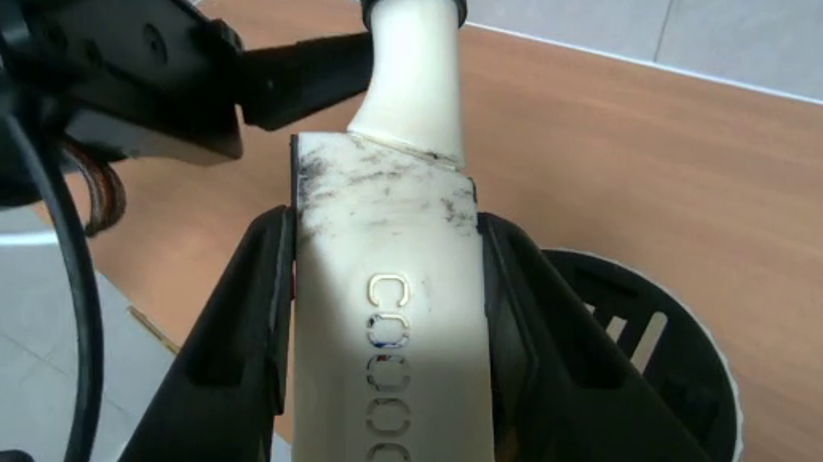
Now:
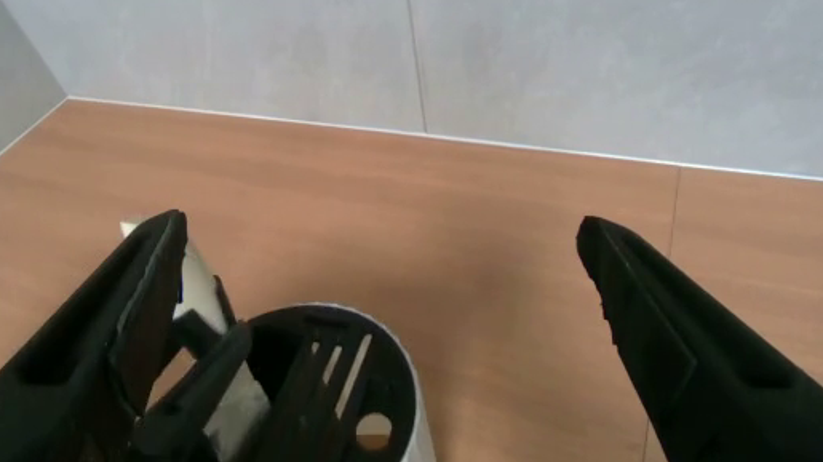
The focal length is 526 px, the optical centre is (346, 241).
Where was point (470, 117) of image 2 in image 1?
[724, 50]
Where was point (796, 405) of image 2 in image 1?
on the gripper
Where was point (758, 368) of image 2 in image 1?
on the gripper
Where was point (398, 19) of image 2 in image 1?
out of view
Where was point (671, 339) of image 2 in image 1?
on the gripper
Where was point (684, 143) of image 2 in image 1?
out of view
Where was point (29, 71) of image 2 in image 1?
out of view
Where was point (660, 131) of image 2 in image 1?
out of view
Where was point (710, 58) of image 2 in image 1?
out of view
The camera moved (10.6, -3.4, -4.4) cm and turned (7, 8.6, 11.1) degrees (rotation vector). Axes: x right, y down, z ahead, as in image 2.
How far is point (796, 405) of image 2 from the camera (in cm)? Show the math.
Same point in image 1: it moves with the camera, so can't triangulate
Estimated depth ≈ 7.1 cm
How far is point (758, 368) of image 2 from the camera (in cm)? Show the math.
Same point in image 1: it moves with the camera, so can't triangulate
Estimated depth ≈ 7.7 cm
